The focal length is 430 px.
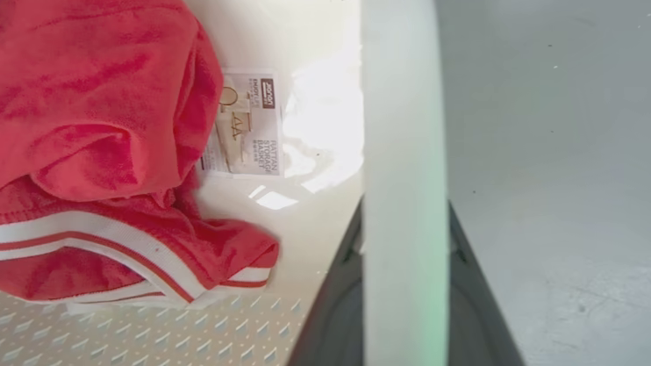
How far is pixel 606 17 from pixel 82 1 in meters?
0.26

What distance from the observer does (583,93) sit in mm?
228

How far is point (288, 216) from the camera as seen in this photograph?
0.900ft

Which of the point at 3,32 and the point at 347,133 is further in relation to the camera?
the point at 347,133

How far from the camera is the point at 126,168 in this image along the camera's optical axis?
0.698 ft

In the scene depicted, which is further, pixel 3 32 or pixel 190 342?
pixel 190 342

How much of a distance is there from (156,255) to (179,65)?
9.7 cm

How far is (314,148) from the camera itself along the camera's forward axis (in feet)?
0.86

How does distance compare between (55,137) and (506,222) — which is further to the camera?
(506,222)

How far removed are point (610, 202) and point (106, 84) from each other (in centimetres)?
27.5

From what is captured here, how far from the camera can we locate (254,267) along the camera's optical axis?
0.27 m

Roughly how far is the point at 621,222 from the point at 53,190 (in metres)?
0.30

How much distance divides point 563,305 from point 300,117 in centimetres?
21.1

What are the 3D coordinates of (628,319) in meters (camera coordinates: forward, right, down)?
(0.256, 0.197, 0.090)

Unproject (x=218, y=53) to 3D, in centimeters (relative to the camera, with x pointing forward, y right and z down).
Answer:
(25.7, -6.0, -7.4)

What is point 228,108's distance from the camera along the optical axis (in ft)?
0.86

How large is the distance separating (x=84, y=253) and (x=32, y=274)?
0.91 inches

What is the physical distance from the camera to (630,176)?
23.2 cm

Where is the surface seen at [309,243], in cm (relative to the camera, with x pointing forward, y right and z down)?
(27.0, -1.0, 3.6)

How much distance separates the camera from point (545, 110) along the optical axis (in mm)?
239

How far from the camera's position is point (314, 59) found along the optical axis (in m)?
0.25
